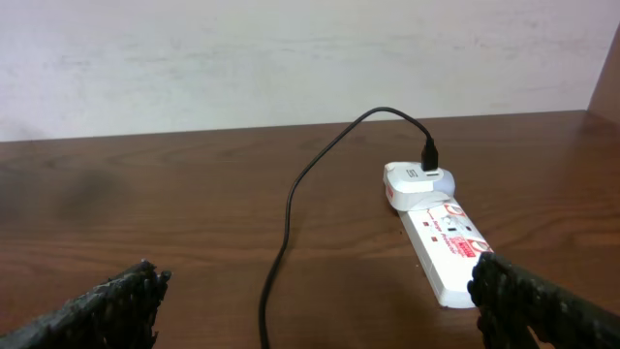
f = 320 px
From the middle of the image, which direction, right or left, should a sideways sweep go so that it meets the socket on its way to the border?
right
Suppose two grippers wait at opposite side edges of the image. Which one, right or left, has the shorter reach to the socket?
right
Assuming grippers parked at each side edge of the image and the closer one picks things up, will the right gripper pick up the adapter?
yes
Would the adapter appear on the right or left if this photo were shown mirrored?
left
